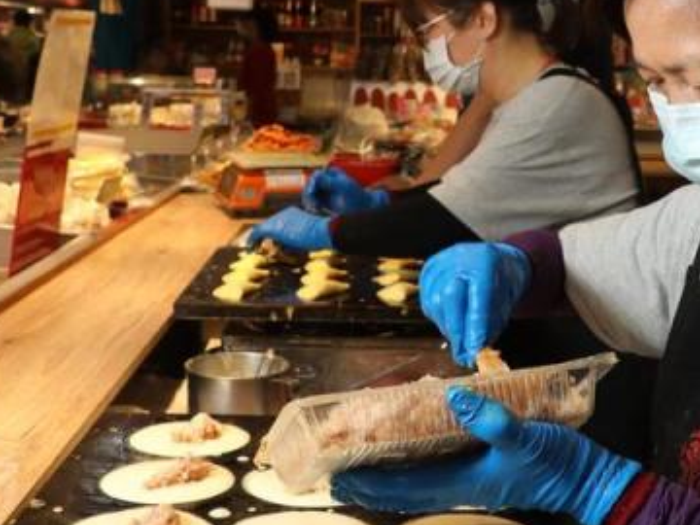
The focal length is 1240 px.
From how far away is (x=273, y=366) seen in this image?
2571mm

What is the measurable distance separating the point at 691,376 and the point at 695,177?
0.96ft

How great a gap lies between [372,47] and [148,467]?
12553mm

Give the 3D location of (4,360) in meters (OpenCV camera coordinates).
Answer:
(-0.67, 0.19, 2.46)

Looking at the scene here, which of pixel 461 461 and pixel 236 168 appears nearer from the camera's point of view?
pixel 461 461

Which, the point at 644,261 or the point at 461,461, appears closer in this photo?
the point at 461,461

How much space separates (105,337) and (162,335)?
7.2 inches

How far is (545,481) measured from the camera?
1.38 metres

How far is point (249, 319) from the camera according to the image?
2.77 metres

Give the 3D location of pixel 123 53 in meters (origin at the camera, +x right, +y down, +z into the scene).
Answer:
(-2.55, -2.37, 14.04)

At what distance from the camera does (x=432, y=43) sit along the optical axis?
145 inches

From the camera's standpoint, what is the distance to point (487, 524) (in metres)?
1.61

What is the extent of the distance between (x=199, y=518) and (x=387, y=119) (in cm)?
716

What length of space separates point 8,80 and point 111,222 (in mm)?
6142

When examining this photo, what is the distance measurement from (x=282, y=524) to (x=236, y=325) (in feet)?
4.11

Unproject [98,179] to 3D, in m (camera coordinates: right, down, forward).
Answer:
(-0.95, -0.32, 4.74)

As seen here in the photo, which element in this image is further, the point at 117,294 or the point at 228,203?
the point at 228,203

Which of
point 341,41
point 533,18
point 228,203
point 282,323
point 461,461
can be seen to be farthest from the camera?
point 341,41

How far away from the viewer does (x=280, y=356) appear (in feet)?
8.68

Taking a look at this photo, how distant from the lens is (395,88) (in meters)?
9.32

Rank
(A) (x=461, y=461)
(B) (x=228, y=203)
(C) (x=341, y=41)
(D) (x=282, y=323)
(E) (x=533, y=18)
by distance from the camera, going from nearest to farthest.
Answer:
(A) (x=461, y=461) < (D) (x=282, y=323) < (E) (x=533, y=18) < (B) (x=228, y=203) < (C) (x=341, y=41)

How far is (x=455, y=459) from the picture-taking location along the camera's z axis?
1.42 metres

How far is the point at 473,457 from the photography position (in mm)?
1422
